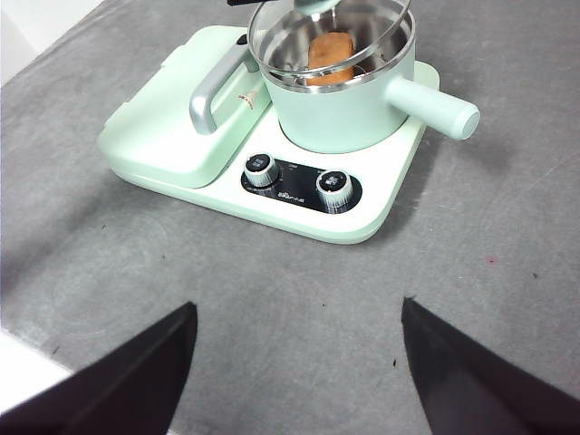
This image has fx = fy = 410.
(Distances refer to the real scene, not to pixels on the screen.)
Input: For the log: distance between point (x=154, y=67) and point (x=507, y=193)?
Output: about 0.610 meters
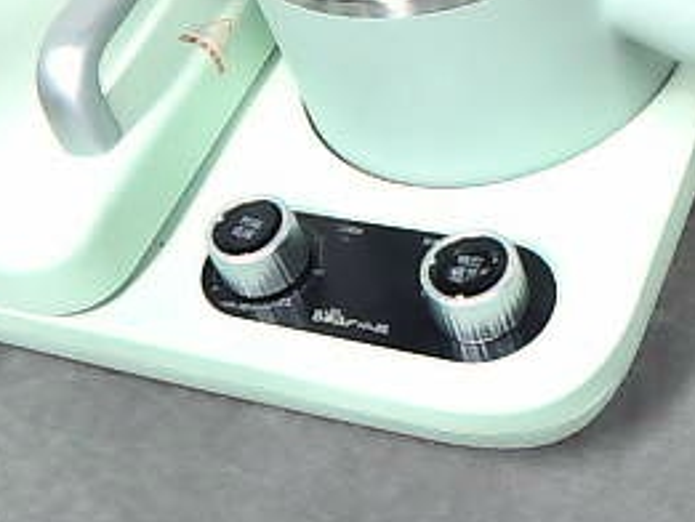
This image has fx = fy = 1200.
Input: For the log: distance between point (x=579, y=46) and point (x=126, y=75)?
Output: about 0.169 meters
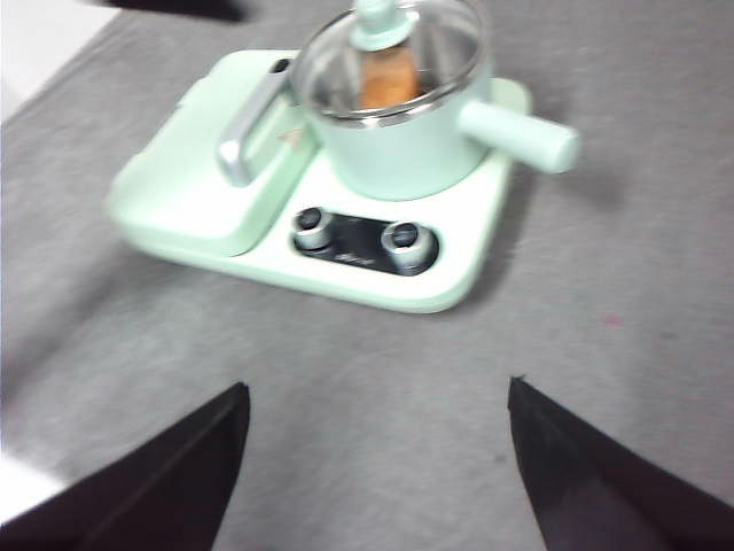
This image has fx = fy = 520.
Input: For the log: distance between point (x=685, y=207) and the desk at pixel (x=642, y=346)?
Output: about 0.136 meters
